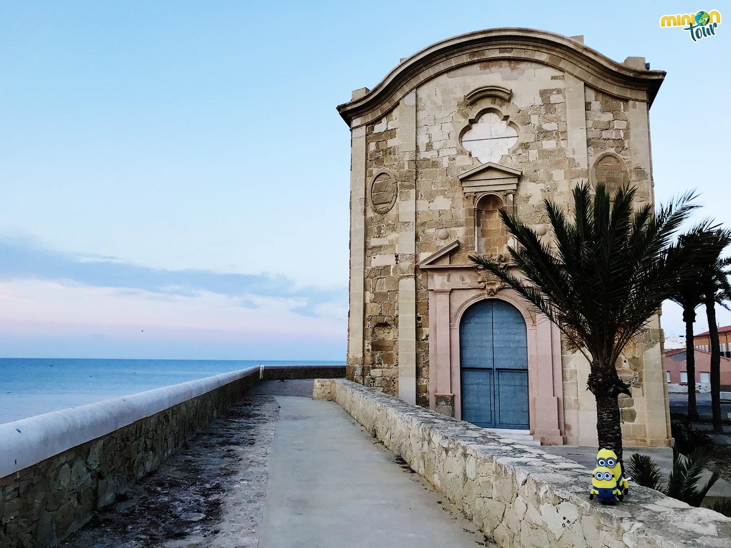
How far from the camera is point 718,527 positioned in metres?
2.30

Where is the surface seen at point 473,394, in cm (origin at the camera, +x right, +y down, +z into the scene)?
(257, 289, 1265)

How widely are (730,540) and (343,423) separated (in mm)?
8130

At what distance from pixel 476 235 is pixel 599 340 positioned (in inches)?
245

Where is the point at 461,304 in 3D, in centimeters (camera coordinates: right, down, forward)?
(234, 75, 1291)

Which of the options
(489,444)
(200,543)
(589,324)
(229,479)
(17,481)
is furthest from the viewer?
(589,324)

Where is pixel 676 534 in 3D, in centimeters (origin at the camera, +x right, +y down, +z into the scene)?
(132, 111, 225)

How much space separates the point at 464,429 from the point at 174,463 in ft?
10.5

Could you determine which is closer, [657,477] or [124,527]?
[124,527]

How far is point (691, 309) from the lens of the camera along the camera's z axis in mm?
18828

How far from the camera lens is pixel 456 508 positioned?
177 inches

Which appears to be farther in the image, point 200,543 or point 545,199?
point 545,199

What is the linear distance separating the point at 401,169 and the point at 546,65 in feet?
14.4

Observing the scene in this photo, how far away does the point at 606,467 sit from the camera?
267 centimetres

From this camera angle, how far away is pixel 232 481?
17.8 feet

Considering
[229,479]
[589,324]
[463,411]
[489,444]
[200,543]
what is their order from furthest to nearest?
[463,411] > [589,324] > [229,479] > [489,444] > [200,543]

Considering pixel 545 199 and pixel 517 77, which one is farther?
pixel 517 77

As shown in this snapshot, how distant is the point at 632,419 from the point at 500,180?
6.25 meters

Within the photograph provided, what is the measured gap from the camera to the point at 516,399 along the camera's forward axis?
40.6 ft

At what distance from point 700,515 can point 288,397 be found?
44.3 feet

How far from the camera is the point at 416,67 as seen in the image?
14.0 m

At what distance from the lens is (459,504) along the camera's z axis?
4453 millimetres

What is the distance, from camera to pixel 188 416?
7.22 metres
